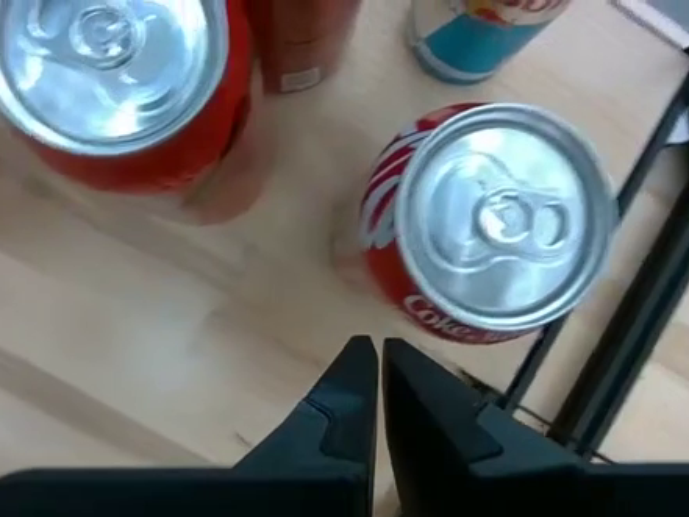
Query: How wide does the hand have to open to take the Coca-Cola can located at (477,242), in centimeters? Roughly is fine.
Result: 6 cm.
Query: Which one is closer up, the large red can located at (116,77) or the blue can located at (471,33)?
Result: The large red can.
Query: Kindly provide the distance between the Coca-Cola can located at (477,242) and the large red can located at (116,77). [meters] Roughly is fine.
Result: 0.09 m.
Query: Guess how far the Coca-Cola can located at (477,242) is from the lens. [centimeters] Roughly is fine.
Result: 12 cm.
